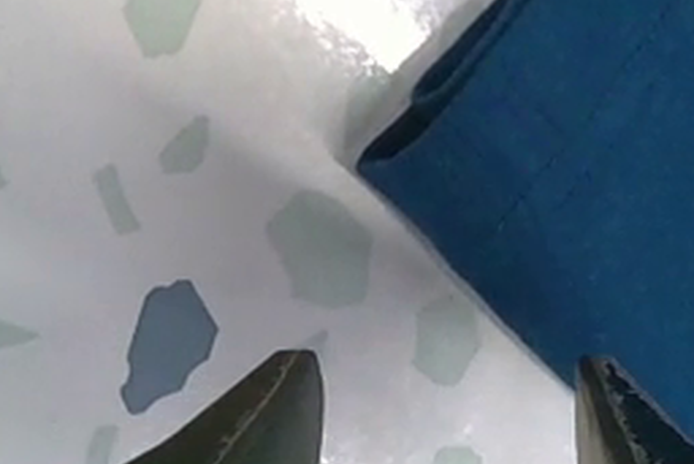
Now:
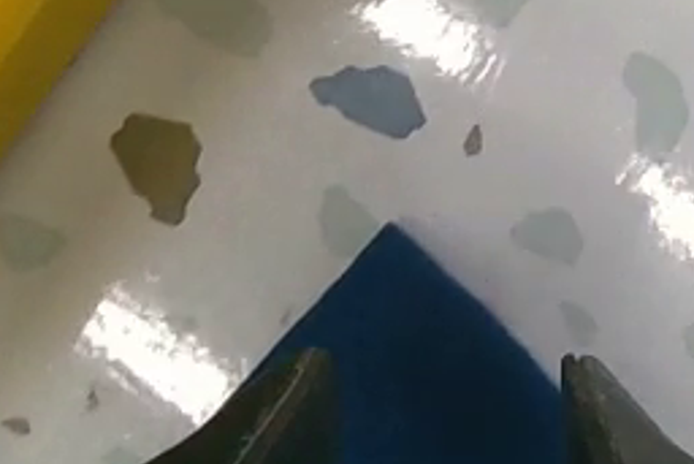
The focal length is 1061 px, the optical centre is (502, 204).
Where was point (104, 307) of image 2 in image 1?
out of view
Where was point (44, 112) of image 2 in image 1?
out of view
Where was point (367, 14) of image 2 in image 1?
out of view
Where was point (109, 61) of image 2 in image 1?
out of view
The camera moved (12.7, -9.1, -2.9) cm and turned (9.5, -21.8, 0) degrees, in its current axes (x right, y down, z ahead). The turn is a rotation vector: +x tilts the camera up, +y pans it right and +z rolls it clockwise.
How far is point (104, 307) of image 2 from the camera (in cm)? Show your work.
Match in image 1: out of view, so can't triangulate
Depth ≈ 18.4 cm
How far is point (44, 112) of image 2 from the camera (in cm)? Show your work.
Match in image 1: out of view, so can't triangulate
Depth ≈ 18.3 cm
